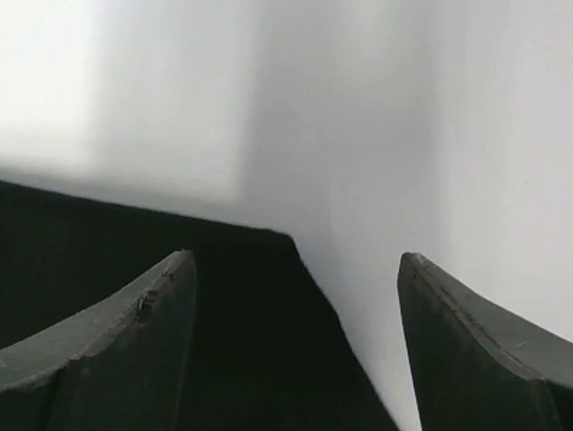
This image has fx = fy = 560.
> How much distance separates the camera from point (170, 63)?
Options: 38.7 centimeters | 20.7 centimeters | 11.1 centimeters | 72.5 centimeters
20.7 centimeters
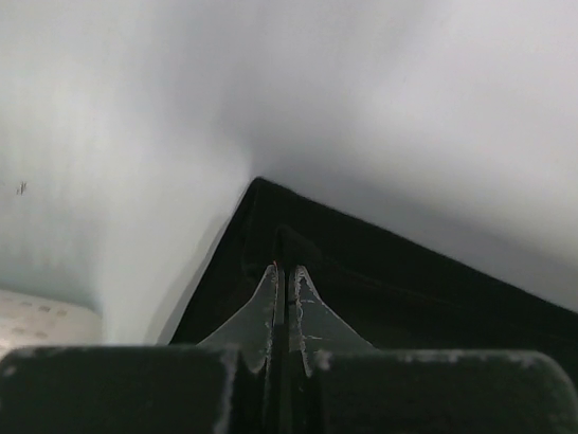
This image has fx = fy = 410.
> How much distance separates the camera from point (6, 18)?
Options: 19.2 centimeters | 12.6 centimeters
19.2 centimeters
